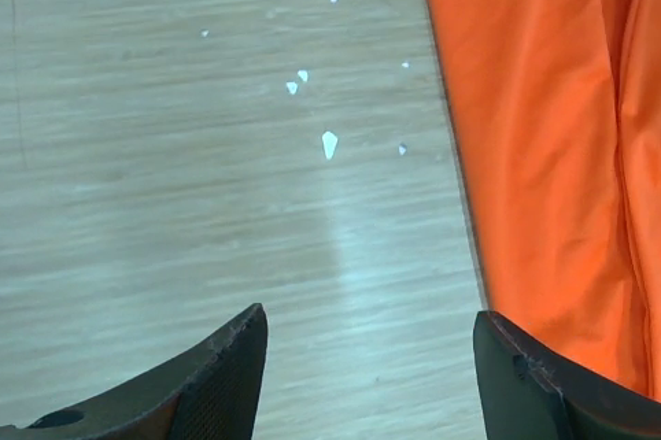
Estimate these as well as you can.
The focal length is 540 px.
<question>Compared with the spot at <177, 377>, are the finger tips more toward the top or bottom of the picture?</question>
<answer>top</answer>
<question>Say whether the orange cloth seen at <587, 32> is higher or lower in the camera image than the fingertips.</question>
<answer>higher</answer>
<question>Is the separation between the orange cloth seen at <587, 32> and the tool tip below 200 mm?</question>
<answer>no</answer>
